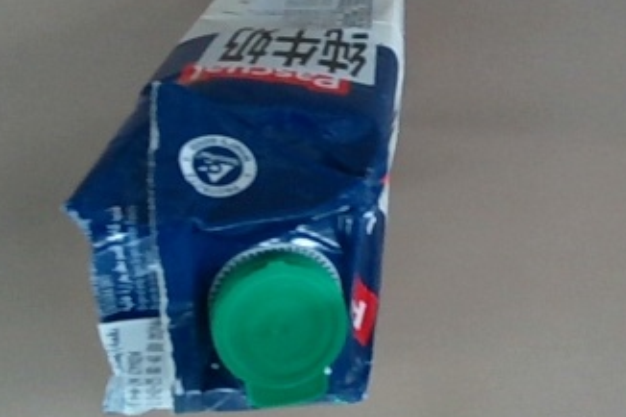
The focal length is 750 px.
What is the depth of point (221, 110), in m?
0.18
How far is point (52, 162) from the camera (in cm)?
38.1
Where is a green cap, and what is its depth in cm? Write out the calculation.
Location: (281, 323)
Endpoints: (214, 336), (345, 317)
Size in pixels = sqrt((345 - 214)^2 + (336 - 317)^2) = 132 px
Actual size ≈ 3.0 cm
Depth = focal length * actual size / size in pixels = 750 * 3.0 / 132 = 17.0 cm
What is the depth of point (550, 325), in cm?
42.4
